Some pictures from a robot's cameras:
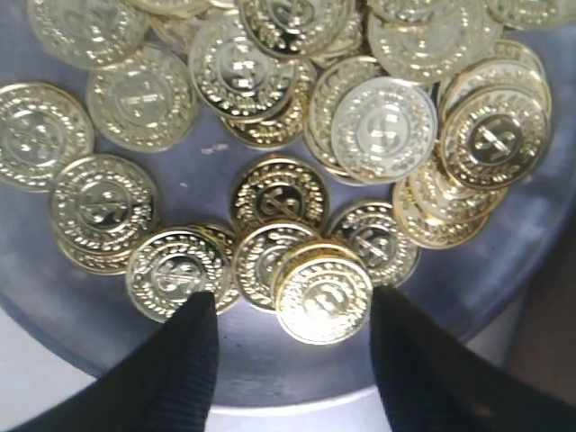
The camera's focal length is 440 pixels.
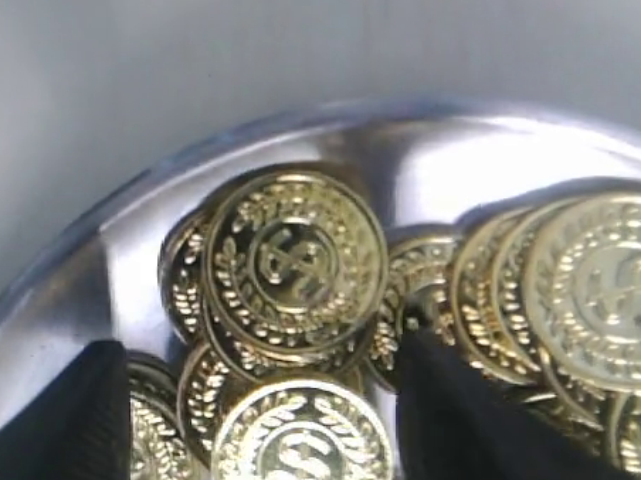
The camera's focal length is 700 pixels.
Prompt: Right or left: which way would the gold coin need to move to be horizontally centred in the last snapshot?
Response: left

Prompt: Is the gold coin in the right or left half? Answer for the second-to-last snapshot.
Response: right

